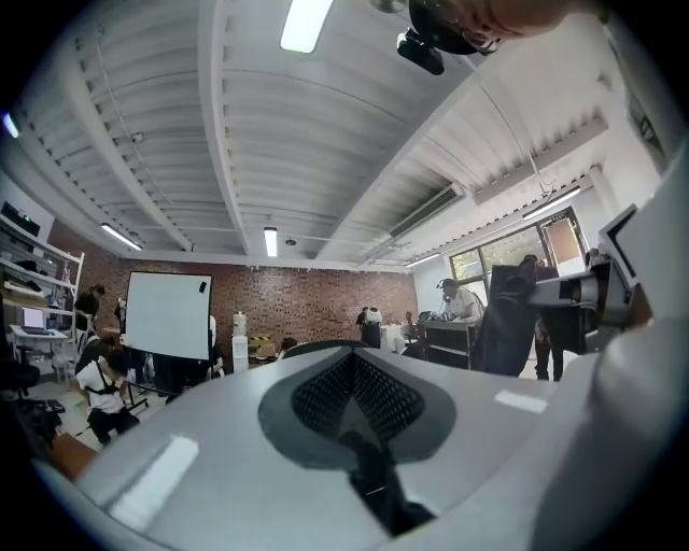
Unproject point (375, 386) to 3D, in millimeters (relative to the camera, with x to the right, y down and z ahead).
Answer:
(15, 68, 81)

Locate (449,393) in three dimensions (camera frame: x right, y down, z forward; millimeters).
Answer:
(42, 53, 53)

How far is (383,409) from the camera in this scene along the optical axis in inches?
2.85

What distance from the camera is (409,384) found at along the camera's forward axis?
2.46 inches

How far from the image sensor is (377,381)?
0.262ft

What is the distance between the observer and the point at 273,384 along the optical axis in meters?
0.062

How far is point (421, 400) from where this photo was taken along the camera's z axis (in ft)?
0.174

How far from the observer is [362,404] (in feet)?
0.294

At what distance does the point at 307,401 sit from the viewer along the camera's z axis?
6.5 centimetres

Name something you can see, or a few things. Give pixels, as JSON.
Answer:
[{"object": "brick wall", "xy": [313, 313]}]

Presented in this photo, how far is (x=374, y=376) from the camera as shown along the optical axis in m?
0.083
